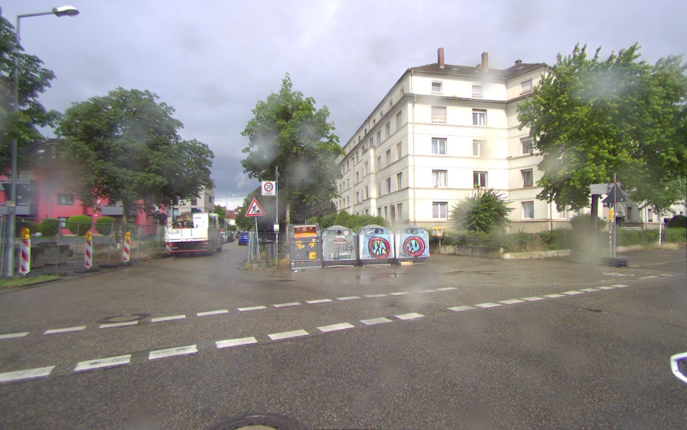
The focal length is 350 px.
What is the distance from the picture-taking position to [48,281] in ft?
36.8

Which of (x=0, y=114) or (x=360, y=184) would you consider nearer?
(x=0, y=114)

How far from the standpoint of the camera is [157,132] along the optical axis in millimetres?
24194

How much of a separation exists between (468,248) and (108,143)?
2053 centimetres

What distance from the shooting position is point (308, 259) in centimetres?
1373

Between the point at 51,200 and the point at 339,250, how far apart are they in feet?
152

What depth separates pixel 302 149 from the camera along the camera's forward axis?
603 inches

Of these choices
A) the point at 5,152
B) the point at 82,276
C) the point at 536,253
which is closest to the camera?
the point at 5,152

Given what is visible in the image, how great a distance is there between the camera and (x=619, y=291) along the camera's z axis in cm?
777

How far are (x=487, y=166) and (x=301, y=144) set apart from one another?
23.9m

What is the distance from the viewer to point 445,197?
34278mm

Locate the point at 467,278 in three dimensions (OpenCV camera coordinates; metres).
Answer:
(3.44, 1.65, 9.94)

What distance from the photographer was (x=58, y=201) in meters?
43.5

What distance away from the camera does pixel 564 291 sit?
25.2 ft

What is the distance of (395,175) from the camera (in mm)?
36780

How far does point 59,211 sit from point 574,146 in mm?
53547

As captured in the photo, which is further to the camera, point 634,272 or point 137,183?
point 137,183

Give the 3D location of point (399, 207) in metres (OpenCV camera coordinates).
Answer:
(5.50, -1.01, 36.41)

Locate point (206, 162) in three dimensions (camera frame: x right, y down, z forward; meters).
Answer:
(-9.46, -3.59, 23.92)

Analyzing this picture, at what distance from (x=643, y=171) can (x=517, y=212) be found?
17.2m

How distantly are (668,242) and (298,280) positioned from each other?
2748cm

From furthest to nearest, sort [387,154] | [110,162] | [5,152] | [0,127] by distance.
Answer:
[387,154]
[110,162]
[5,152]
[0,127]

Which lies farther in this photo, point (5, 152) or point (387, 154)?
point (387, 154)
